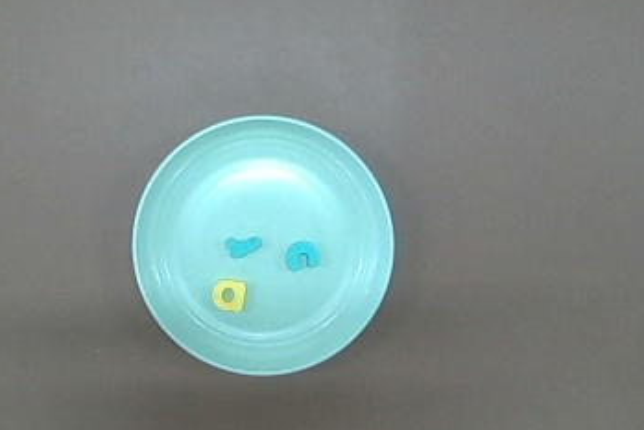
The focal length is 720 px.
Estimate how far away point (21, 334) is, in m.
0.572
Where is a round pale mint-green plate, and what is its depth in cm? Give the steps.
Location: (274, 185)
Edges: (133, 245), (393, 245)
Apparent size = 393 − 133 = 260 px
True size ≈ 19.7 cm
Depth = focal length × true size ÷ apparent size = 720 × 19.7 ÷ 260 = 54.6 cm
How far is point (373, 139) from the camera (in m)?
0.563
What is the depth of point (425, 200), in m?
0.565
